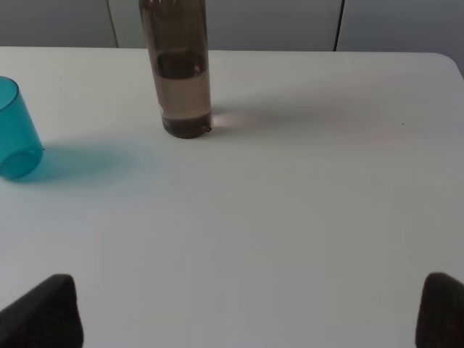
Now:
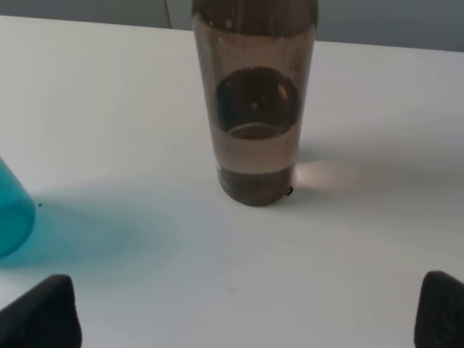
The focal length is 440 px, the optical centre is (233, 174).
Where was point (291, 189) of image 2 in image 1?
[210, 128]
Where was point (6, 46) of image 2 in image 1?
out of view
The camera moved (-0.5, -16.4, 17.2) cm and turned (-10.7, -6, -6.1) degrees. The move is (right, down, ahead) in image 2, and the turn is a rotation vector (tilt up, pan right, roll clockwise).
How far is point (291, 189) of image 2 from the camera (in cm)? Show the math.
Match in image 1: (210, 128)
Lens distortion: small
With the camera's turn undone = (210, 128) rotated by (10.7, 6, 6.1) degrees = (266, 42)
Disparity in y = 42 - 189 = -147 px
Pixels from centre = 42 - 174 = -132 px
Depth = (focal length · move down - pixels from centre · move ahead) / disparity = (440 · (-16.4) - (-132) · 17.2) / (-147) = (-7216 - (-2270.4)) / (-147) = -4945.6 / (-147) = 33.6 cm
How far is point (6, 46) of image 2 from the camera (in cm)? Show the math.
Match in image 1: out of view, so can't triangulate
Depth ≈ 47.7 cm
